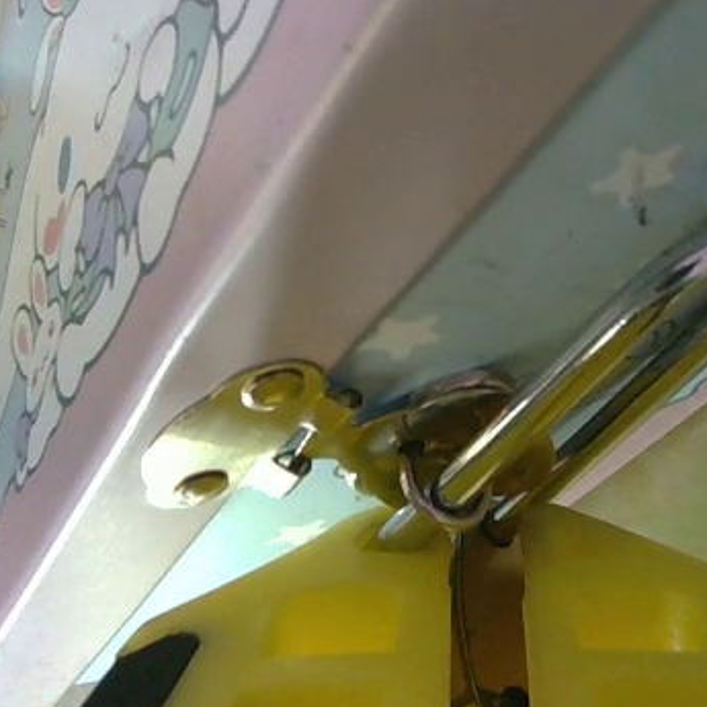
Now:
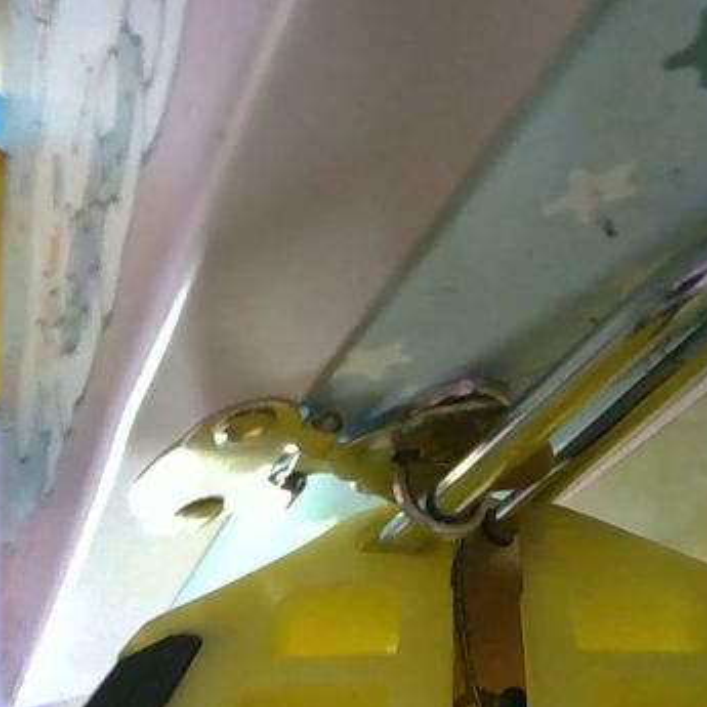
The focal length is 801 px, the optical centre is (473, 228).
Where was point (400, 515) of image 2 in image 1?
moved
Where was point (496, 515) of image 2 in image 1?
on the gripper
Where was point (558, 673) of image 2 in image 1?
on the gripper
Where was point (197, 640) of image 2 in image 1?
on the gripper
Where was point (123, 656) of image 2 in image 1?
on the gripper
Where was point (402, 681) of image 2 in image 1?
on the gripper
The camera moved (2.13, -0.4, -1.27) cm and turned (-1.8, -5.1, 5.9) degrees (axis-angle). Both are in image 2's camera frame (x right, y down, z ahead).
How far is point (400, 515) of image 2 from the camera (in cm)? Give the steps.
Match in image 1: it moved, so can't triangulate
Estimated depth ~ 8.2 cm
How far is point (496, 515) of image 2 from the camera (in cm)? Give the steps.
Match in image 1: it moves with the camera, so can't triangulate
Estimated depth ~ 8.2 cm
